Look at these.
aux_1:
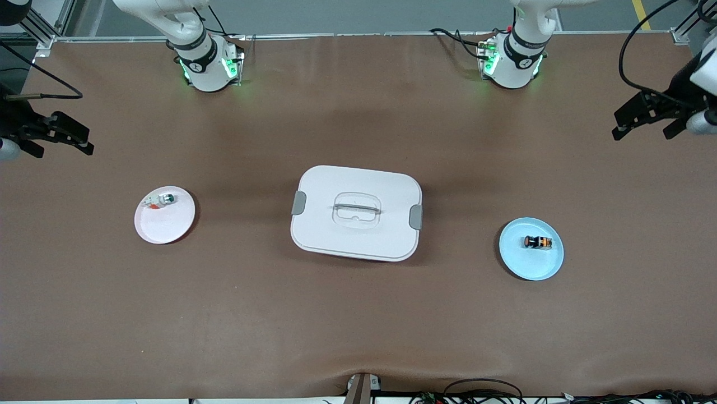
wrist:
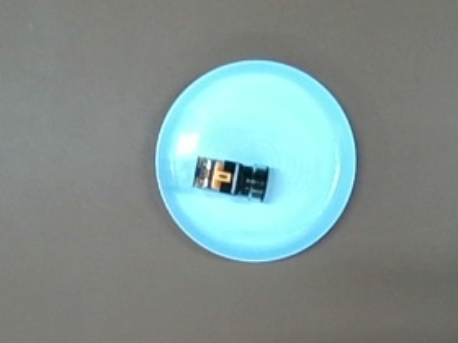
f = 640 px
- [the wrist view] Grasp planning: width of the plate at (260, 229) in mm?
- 188 millimeters
